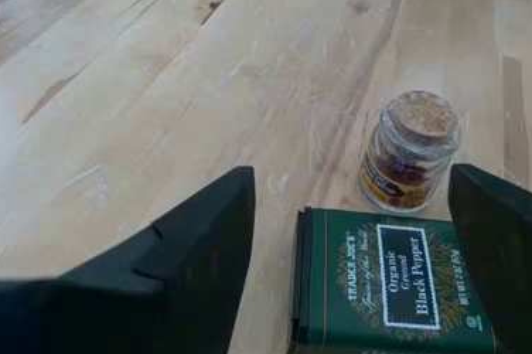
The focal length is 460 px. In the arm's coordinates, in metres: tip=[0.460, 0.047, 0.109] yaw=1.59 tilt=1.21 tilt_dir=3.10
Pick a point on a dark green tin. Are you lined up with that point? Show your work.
Dark green tin: at (395, 288)
Where the gripper would land if lowered vertically: (305, 335)
Error right in the picture: about 0.034 m
Error up in the picture: about 0.018 m
Picture right, in the arm's axes = (cos(yaw), sin(yaw)) = (cos(1.59), sin(1.59)) = (-0.019, 1.000)
Picture up, in the arm's axes = (-sin(yaw), cos(yaw)) = (-1.000, -0.019)
Move = error right * picture right + error up * picture up = 0.034 * (-0.019, 1.000) + 0.018 * (-1.000, -0.019) = (-0.019, 0.034) m
New position = tip + move = (0.460, 0.047) + (-0.019, 0.034) = (0.441, 0.081) m
Distance to move = sqrt((-0.019)^2 + 0.034^2) = 0.039 m
Lined up (within 0.02 m)? 0.039 >= 0.02, so no
